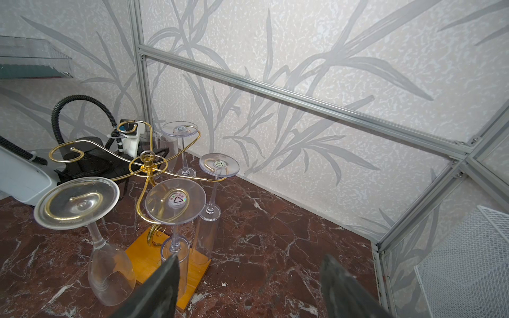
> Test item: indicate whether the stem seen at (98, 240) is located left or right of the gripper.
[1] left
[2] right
1
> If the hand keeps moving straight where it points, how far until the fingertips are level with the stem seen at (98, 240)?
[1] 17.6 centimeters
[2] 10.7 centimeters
2
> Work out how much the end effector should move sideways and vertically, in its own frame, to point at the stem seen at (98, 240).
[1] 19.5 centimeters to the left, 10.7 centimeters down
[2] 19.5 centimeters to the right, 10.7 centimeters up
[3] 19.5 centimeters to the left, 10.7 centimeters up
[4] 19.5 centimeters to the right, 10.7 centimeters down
1
